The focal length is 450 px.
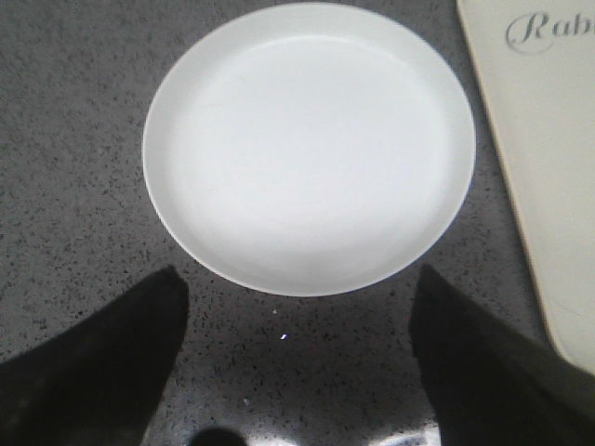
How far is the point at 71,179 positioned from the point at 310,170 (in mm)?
143

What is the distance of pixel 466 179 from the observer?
240mm

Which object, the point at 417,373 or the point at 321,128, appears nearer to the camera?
the point at 417,373

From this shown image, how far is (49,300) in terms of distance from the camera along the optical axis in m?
0.25

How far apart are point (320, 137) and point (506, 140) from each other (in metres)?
0.11

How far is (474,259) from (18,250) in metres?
0.25

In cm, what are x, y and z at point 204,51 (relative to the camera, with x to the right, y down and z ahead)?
(-5.8, -9.3, 28.3)

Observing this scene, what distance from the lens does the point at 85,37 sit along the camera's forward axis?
0.32 m

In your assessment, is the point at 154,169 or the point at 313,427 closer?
the point at 313,427

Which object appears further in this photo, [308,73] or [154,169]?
[308,73]

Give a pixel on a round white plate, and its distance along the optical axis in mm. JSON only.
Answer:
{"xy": [309, 150], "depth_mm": 270}

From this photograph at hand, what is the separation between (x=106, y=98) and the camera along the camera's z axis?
0.30 metres

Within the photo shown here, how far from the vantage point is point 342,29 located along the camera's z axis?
292 millimetres

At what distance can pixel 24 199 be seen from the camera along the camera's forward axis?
0.27 meters

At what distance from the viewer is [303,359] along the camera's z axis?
0.750 ft

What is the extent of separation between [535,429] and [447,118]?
218 millimetres

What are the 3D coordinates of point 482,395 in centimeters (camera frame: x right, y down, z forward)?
(3.3, 3.4, 8.2)

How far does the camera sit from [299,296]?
0.24m
